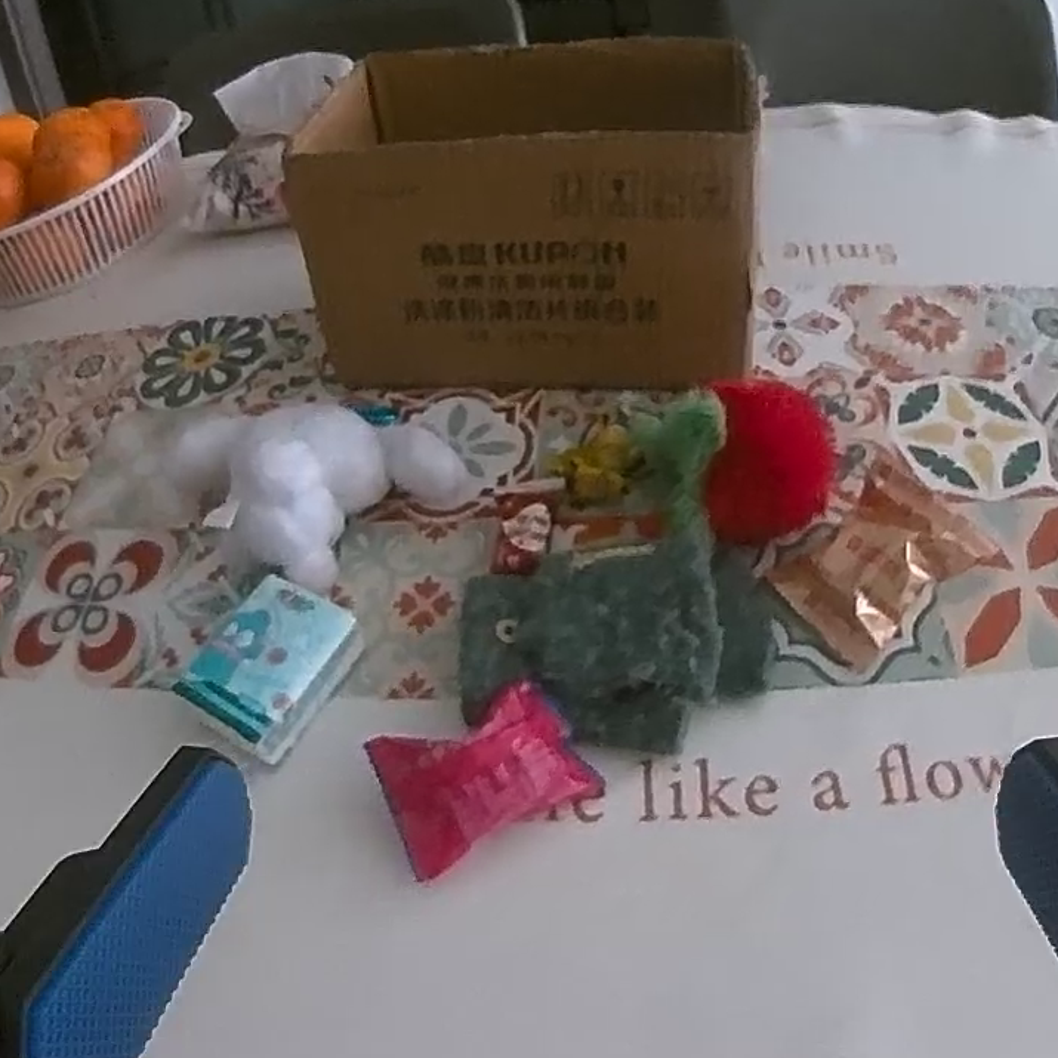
If pixel rows were numbered from the bottom of the photo upward, which of the pink packet at <514, 765> or the red pompom at <768, 486> would sit on a lower-numbered row? -> the pink packet
A scan reads the image's pixels row by row starting from the bottom. Which does it reach first, the pink packet at <514, 765> or the red pompom at <768, 486>? -> the pink packet
From the camera's view, the white plush toy at <292, 472> is not on which side of the red pompom at <768, 486>: left or right? -> right
Cropping steadily from the right border, which object starts losing pixels first: the red pompom at <768, 486> or the pink packet at <514, 765>? -> the red pompom
Would the left-right distance between the pink packet at <514, 765> and the white plush toy at <292, 472> start shrinking if the pink packet at <514, 765> rolled toward the left of the picture? -> yes
